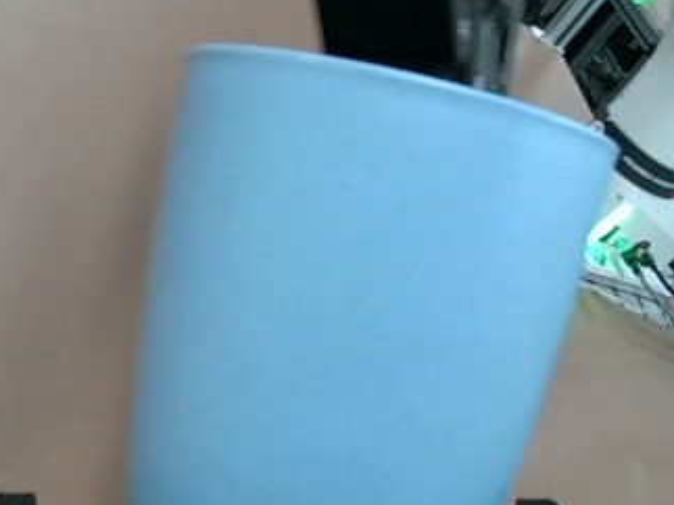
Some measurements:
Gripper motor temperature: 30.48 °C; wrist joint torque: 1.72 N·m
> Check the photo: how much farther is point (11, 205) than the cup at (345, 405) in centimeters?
40.2
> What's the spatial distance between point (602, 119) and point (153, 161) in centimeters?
69.5
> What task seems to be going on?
The gripper seems to be approaching or handling a cup.
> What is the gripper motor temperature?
The gripper motor temperature is 30.48 °C.
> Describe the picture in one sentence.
A light blue cup fills much of a close-up view over a tan surface, with a dark object behind it and cables and a green glow at the right.
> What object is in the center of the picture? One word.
Cup
